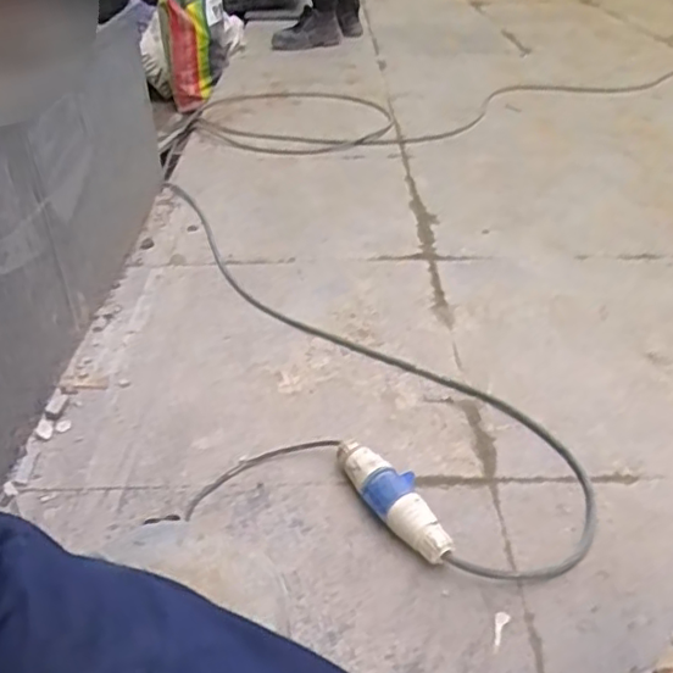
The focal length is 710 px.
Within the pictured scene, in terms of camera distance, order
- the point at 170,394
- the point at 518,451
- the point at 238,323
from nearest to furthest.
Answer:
the point at 518,451 < the point at 170,394 < the point at 238,323

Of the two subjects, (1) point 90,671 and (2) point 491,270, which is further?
(2) point 491,270

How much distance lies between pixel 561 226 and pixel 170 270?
84.2cm

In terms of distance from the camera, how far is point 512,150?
6.248 ft

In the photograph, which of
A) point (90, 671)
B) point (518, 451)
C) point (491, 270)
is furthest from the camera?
point (491, 270)

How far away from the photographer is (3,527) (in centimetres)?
27.2

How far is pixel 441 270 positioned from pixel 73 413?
729 mm

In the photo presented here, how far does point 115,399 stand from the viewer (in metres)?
1.057

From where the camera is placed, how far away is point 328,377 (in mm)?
1087

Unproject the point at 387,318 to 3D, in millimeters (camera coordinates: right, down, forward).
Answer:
(88, -31, 1230)

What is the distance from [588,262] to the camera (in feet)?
4.689

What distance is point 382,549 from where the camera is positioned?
80.5 cm

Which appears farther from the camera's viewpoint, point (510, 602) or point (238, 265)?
point (238, 265)

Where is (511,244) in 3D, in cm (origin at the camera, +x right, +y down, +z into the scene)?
(36.0, -18.9, 145.7)

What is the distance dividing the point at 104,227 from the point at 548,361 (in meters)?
0.804

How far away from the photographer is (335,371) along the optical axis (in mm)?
1099

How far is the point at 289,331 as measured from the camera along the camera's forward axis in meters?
1.194

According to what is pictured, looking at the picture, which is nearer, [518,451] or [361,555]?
[361,555]

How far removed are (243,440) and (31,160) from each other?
19.69 inches

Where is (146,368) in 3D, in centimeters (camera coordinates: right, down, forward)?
(-29.9, 5.1, 111.8)

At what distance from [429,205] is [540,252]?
316 mm

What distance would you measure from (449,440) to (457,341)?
0.248 meters

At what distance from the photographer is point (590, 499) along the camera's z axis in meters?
0.867
